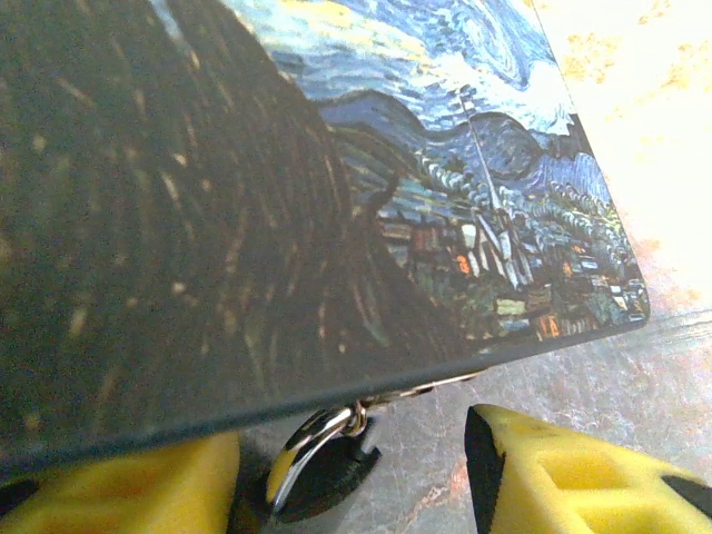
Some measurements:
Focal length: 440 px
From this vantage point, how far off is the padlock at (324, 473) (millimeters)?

85mm

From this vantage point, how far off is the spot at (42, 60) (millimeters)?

30mm

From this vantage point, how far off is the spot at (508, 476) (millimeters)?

67mm

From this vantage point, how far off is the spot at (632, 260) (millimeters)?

111mm

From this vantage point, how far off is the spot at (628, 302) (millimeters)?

97mm

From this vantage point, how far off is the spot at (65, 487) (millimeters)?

63mm

